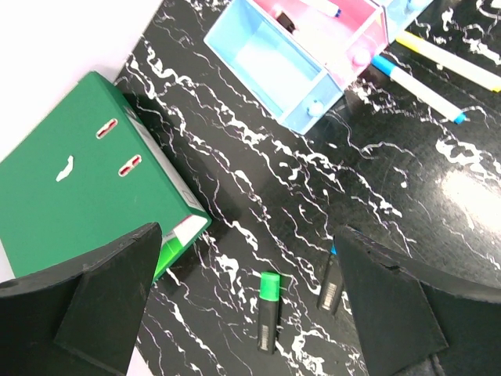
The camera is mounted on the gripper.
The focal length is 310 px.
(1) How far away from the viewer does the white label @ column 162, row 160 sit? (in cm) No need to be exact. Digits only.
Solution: 45
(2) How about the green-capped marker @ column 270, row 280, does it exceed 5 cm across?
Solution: No.
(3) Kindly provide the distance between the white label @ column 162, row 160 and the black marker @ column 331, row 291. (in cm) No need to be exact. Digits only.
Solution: 30
